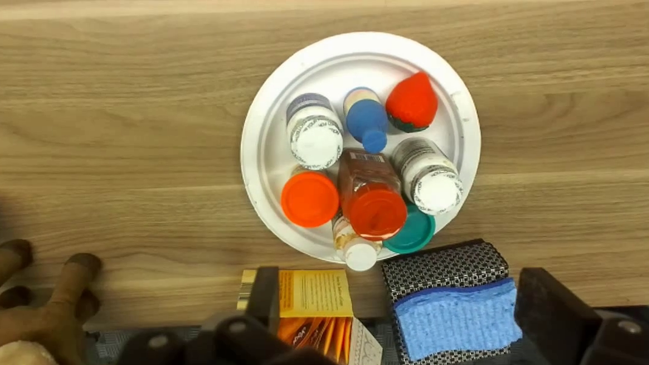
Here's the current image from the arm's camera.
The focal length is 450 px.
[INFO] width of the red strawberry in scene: 41 mm
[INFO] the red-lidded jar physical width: 50 mm
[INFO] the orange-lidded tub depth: 388 mm
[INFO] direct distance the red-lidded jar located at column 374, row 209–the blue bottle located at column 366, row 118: 71 mm
